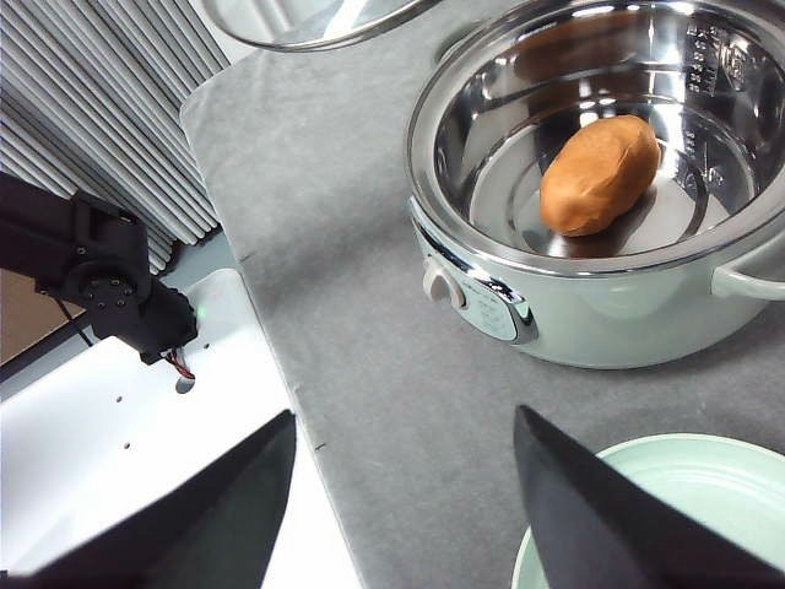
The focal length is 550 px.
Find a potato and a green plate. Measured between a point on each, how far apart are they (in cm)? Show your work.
Potato: pixel (604, 168), depth ≈ 34.6 cm
Green plate: pixel (724, 481), depth ≈ 32.2 cm
Difference in the image plane ≈ 19.6 cm
Depth difference = 34.6 − 32.2 = 2.4 cm
Total distance = √(difference in the image plane² + depth difference²) = √(19.6² + 2.4²) = 19.7 cm
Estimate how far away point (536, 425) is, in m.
0.115
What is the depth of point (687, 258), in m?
0.265
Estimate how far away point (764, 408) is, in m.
0.343
